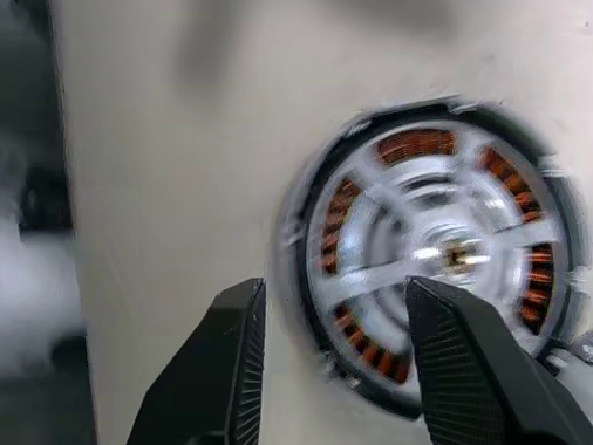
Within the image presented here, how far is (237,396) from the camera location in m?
0.06

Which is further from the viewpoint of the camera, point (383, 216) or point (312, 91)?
point (312, 91)

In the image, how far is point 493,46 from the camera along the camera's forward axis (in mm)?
172

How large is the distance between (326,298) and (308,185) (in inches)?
1.40

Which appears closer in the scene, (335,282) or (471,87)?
(335,282)

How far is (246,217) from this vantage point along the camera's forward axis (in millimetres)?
144

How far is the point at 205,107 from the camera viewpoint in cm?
14.4

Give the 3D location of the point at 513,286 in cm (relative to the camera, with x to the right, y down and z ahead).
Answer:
(6.6, 1.9, 14.1)

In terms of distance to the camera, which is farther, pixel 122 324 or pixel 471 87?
pixel 471 87

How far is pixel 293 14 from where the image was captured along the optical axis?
15.3 cm

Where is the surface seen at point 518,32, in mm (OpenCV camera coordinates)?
(83, -71, 176)

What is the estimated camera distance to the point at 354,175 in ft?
0.47

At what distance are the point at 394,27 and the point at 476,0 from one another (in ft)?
0.12

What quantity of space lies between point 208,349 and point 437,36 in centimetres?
14.4

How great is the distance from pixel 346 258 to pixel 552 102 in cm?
11.2

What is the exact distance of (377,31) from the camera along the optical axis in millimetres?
160

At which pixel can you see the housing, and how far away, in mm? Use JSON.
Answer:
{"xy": [436, 253], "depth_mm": 127}

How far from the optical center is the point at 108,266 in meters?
0.14
